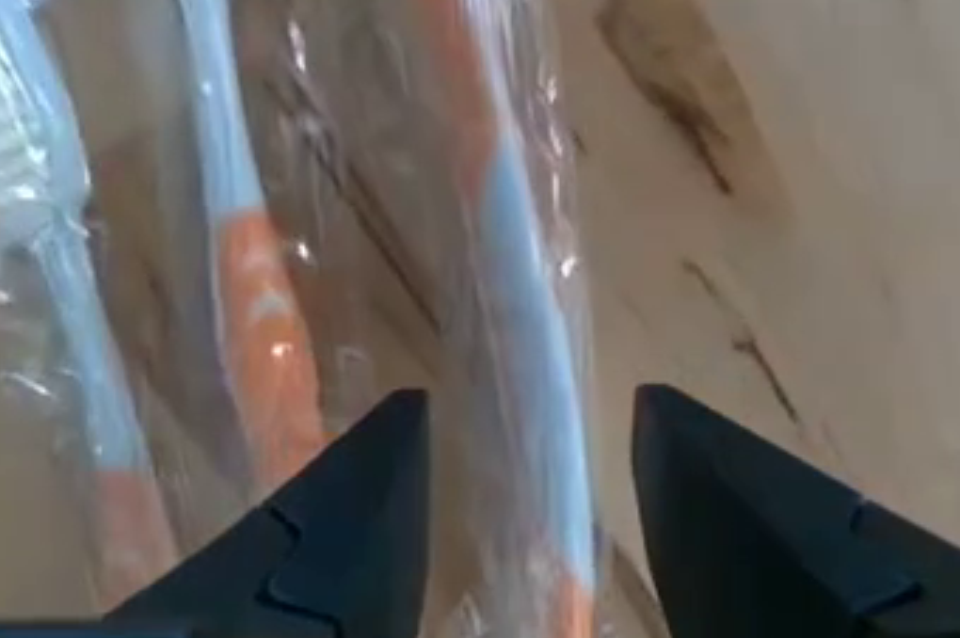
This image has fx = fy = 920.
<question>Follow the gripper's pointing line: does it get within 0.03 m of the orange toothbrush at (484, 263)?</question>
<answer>yes</answer>
